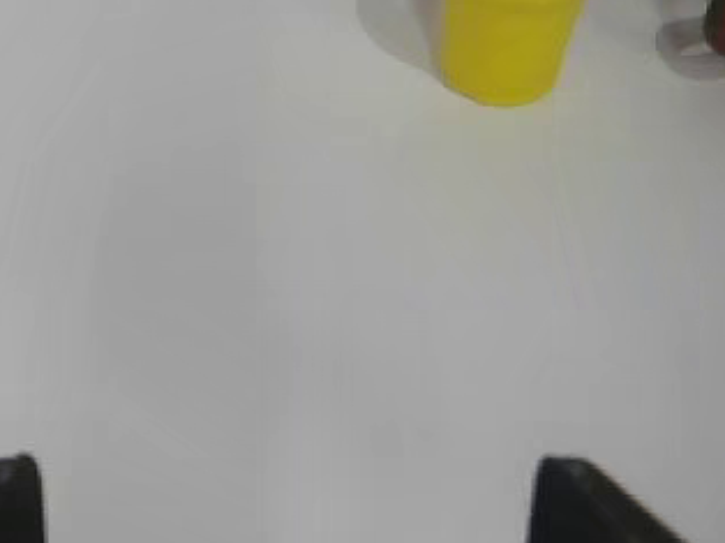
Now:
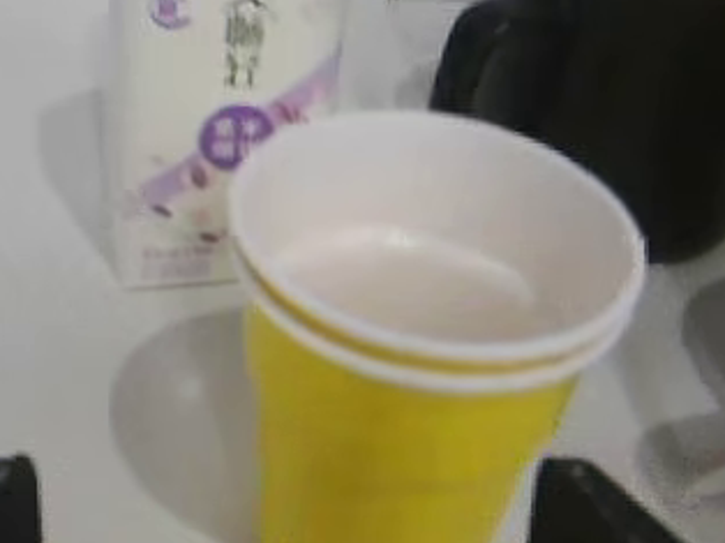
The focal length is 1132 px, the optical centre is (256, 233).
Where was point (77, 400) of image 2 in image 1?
[338, 5]
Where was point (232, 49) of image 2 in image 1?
out of view
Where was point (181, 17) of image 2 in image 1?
out of view
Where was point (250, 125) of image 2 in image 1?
out of view
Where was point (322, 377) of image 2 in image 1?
out of view
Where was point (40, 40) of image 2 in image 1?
out of view
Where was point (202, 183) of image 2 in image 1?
out of view
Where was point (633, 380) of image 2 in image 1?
out of view
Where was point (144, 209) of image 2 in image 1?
out of view
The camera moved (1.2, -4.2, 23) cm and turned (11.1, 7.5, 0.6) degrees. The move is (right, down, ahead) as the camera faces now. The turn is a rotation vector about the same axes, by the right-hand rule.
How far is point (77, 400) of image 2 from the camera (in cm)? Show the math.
Match in image 1: (338, 5)
Lens distortion: small
With the camera's turn undone = (338, 5) rotated by (-11.1, -7.5, -0.6) degrees = (188, 228)
Disparity in y = 228 - 400 = -172 px
Pixels from centre = 228 - 233 = -5 px
Depth = (focal length * move down - pixels from centre * move ahead) / disparity = (1132 * (-4.2) - (-5) * 23) / (-172) = (-4754.4 - (-115)) / (-172) = -4639.4 / (-172) = 27.0 cm
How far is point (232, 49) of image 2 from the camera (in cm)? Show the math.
Match in image 1: out of view, so can't triangulate
Depth by eye: about 26.8 cm
